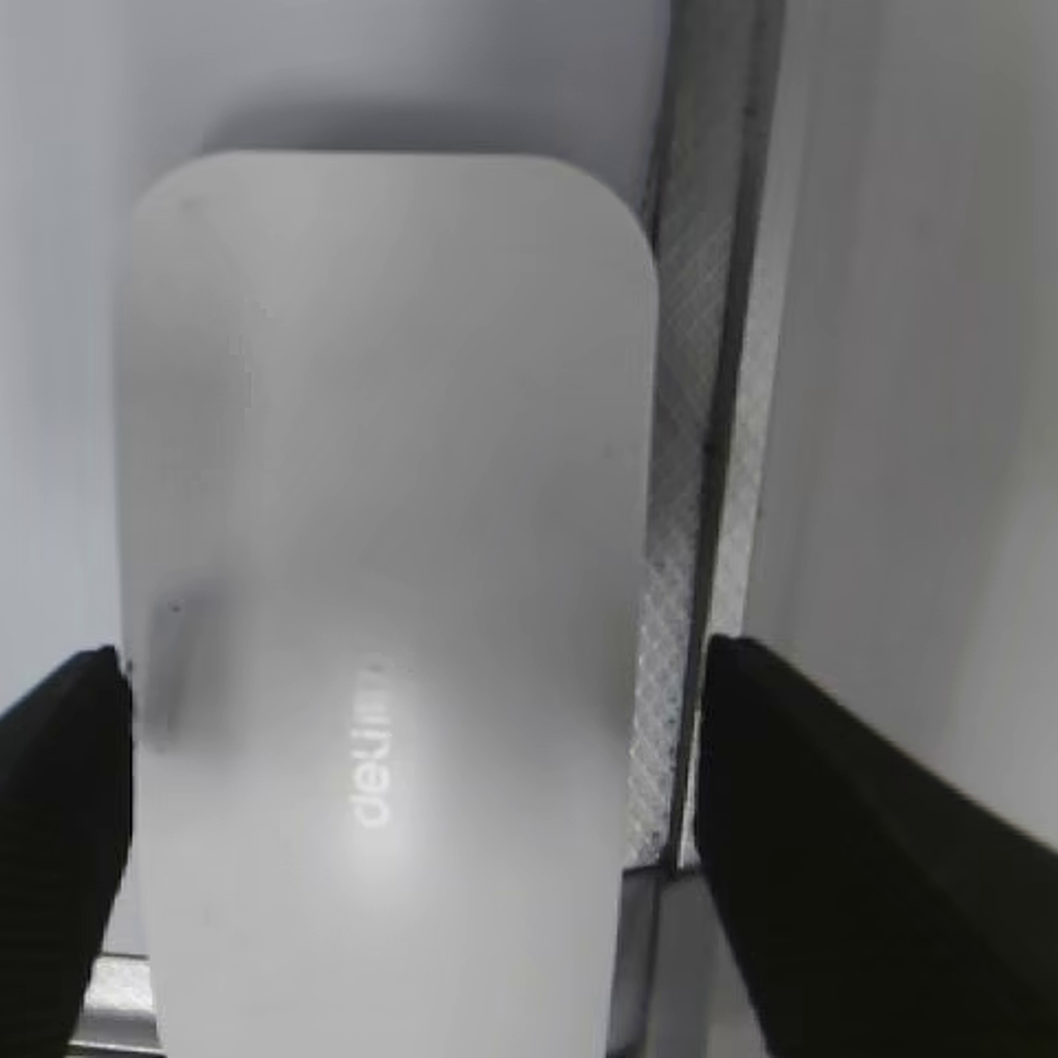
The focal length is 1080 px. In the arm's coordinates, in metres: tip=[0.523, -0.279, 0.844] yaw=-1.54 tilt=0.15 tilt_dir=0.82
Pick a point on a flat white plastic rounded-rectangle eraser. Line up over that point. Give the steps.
Flat white plastic rounded-rectangle eraser: pixel (382, 554)
Going straight down, the gripper lands at: (413, 692)
Error right in the picture ≈ -0.004 m
Error up in the picture ≈ 0.016 m
Picture right, in the arm's axes = (cos(yaw), sin(yaw)) = (cos(-1.54), sin(-1.54)) = (0.031, -1.000)
Picture up, in the arm's axes = (-sin(yaw), cos(yaw)) = (1.000, 0.031)
Move = error right · picture right + error up · picture up = -0.004 · (0.031, -1.000) + 0.016 · (1.000, 0.031) = (0.016, 0.004) m
Target = tip + move = (0.523, -0.279) + (0.016, 0.004) = (0.539, -0.275) m
Length of the move = √(0.016² + 0.004²) = 0.016 m
Lined up to begin with (within 0.02 m)? 0.016 < 0.02, so yes
